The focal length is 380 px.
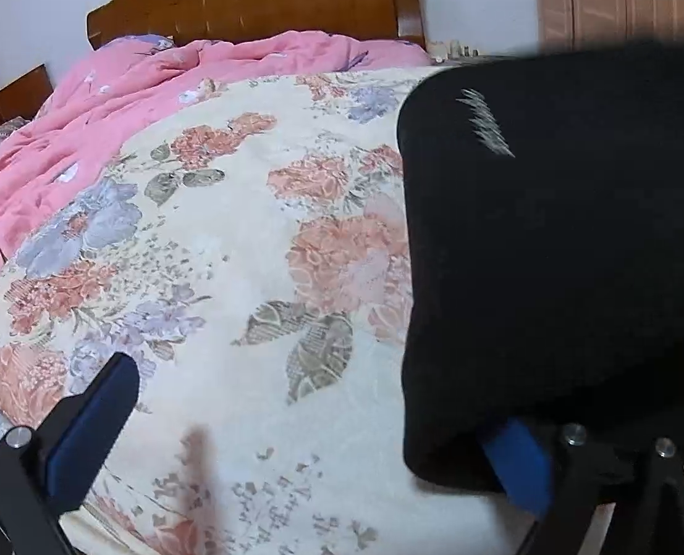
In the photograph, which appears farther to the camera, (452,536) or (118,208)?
(118,208)

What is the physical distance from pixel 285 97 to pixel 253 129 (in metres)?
0.107

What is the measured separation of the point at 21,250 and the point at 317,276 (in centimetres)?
25.3

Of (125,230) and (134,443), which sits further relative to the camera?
(125,230)

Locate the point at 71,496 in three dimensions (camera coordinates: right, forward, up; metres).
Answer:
(-0.055, 0.055, -0.048)

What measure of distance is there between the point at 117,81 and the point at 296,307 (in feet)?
3.796

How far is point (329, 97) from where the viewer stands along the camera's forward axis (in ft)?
1.396

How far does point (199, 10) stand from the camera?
140.6 cm

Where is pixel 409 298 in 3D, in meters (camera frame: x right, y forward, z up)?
(0.032, 0.175, -0.010)

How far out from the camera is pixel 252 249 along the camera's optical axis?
209 millimetres

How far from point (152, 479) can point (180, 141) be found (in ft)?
1.140

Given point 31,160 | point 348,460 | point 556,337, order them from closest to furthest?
point 556,337, point 348,460, point 31,160

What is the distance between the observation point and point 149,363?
0.508 feet

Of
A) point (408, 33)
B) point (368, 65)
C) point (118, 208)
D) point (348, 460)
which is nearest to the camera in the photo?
point (348, 460)

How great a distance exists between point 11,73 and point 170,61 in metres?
2.070

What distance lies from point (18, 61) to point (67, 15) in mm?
651

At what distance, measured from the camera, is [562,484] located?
0.054 meters

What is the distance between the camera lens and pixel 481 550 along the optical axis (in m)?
0.087

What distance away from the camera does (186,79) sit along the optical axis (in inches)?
36.10

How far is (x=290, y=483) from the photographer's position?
113 mm

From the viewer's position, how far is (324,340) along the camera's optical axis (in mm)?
160

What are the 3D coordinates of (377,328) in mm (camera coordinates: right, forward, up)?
(15, 163, -22)

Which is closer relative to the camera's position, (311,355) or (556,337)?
(556,337)
